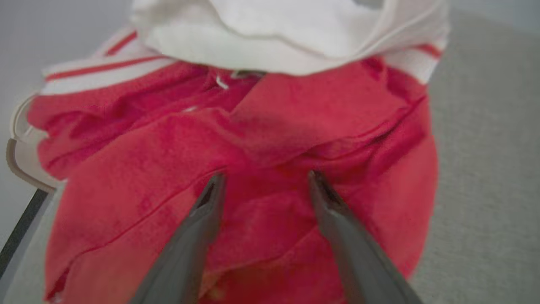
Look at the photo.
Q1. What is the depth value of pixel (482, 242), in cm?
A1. about 13.0 cm

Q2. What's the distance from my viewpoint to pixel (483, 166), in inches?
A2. about 5.9 in

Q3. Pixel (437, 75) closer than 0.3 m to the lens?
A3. yes

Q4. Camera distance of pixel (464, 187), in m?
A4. about 0.144 m

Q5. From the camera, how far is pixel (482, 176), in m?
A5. about 0.147 m

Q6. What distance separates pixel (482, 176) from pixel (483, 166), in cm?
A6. about 0.8 cm

